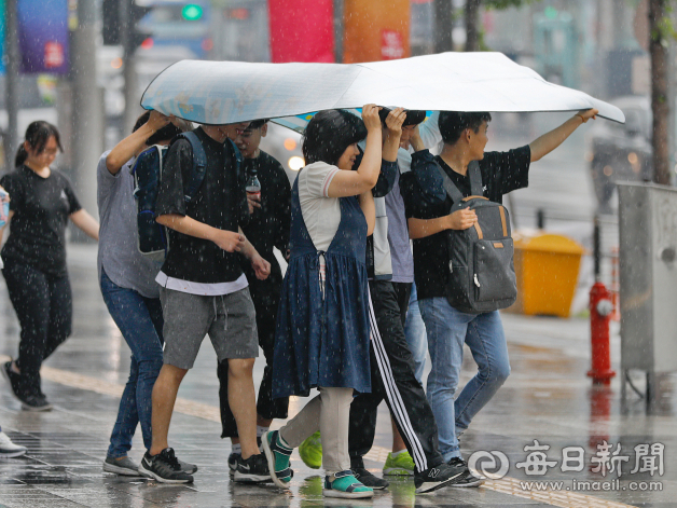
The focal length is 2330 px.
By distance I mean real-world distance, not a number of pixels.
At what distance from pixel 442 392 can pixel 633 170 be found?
44.9 metres

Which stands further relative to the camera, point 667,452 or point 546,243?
point 546,243

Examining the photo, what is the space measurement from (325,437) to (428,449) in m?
0.47

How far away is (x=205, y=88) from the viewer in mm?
10485

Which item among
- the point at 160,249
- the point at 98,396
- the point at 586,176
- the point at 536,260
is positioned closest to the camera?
the point at 160,249

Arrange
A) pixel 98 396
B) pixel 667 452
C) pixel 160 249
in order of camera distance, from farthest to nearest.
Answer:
pixel 98 396
pixel 667 452
pixel 160 249

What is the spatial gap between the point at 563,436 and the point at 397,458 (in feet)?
8.02

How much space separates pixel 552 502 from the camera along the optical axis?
34.2 feet

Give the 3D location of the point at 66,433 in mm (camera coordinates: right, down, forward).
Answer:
(-1611, 1059, 13814)

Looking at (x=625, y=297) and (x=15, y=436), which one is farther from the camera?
(x=625, y=297)

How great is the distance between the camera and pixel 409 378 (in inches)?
417

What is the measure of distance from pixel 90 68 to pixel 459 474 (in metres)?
33.9

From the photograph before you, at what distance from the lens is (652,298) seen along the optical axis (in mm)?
16779

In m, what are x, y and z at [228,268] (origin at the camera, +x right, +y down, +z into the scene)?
(-0.52, 0.07, 10.88)

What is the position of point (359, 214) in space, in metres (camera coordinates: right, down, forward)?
(0.09, -0.18, 10.51)

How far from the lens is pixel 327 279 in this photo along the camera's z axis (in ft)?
33.9

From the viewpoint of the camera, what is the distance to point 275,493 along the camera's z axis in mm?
10617

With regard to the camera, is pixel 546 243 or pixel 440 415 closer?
pixel 440 415

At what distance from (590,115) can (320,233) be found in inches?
60.1

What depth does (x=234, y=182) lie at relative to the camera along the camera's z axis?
35.9 feet

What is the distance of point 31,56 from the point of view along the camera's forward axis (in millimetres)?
44880

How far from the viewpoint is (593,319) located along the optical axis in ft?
61.7

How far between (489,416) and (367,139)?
17.6 ft
